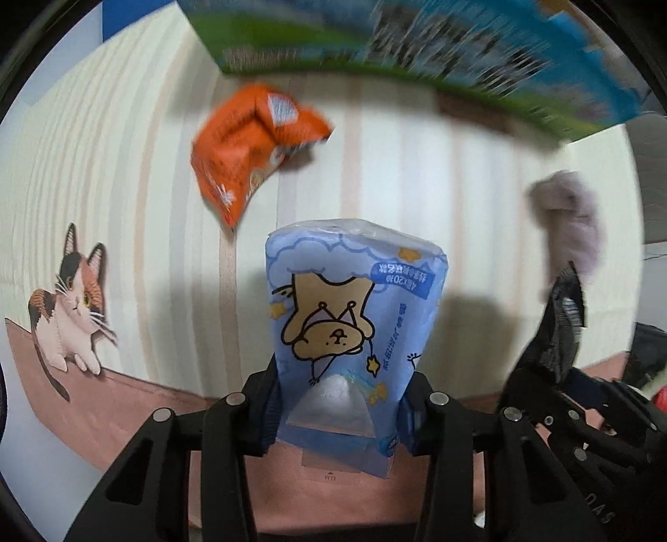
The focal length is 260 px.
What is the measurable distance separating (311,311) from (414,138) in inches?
5.70

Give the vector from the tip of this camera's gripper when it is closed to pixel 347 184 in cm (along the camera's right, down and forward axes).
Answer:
(0.8, -9.6, 2.2)

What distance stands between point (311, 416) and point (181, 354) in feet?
0.45

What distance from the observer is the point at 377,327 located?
74mm

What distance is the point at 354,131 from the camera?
0.15m

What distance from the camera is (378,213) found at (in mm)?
156

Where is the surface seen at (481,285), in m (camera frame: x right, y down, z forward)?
(0.105, 0.002, 0.164)

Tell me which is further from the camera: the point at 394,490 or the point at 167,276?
the point at 394,490

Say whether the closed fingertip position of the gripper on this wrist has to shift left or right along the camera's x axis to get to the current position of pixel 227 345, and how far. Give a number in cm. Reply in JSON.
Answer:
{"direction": "left", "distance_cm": 7.5}

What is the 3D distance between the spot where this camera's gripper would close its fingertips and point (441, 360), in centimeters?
8.9

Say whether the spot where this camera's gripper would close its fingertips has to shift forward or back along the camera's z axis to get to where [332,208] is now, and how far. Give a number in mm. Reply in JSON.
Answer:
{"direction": "forward", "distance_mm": 24}

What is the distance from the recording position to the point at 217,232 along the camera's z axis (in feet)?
0.51

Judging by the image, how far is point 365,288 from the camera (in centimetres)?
7.1

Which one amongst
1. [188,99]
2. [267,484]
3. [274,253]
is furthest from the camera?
[267,484]

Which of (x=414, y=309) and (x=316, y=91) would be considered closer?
(x=414, y=309)

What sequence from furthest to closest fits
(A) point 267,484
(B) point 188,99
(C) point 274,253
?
(A) point 267,484
(B) point 188,99
(C) point 274,253

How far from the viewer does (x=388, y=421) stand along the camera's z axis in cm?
8.2

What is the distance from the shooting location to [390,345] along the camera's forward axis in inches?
2.92

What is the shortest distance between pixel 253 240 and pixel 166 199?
0.258 feet

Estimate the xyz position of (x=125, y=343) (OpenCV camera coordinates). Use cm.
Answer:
(-18.2, 5.4, 16.3)

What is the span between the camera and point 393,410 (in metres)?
0.08

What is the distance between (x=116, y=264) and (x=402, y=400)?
22.5cm

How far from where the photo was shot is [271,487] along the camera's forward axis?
18.4 cm

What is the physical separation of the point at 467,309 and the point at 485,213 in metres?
0.07

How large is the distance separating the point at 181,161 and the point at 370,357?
180mm

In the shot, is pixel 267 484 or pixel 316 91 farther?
pixel 267 484

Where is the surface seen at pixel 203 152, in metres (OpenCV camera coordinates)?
(-0.077, -0.075, 0.121)
